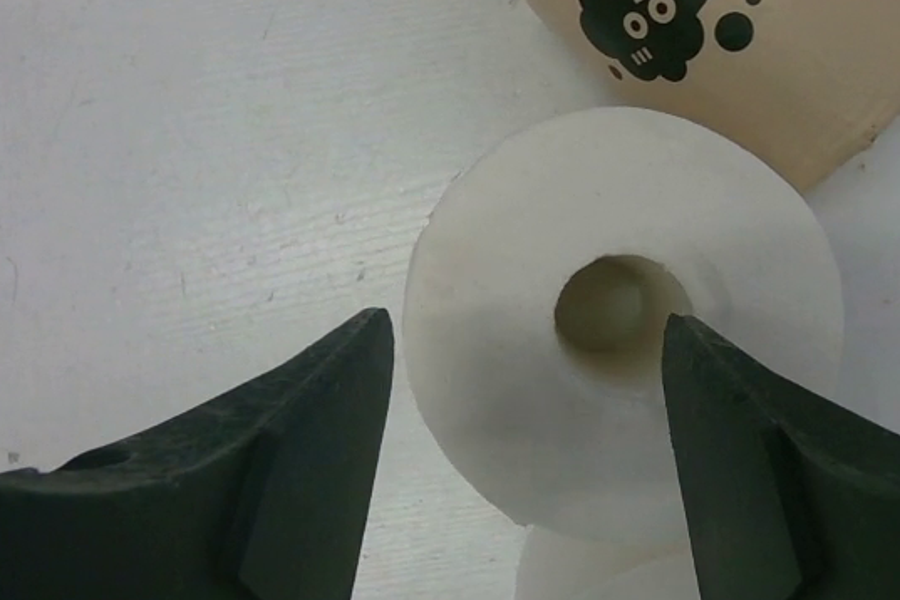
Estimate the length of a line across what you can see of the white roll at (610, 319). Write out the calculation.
Physical size ≈ 10.8 cm
Edge pixels: (461, 470), (764, 164)
Size in pixels = √((764 − 461)² + (470 − 164)²) = 431 px
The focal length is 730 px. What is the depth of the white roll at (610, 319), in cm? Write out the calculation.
Depth = focal length × physical size ÷ size in pixels = 730 × 10.8 ÷ 431 = 18.3 cm
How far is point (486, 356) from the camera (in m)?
0.182
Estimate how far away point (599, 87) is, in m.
0.286
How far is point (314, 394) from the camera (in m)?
0.096
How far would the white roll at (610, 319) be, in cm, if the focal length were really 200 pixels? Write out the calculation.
Depth = focal length × physical size ÷ size in pixels = 200 × 10.8 ÷ 431 = 5.0 cm
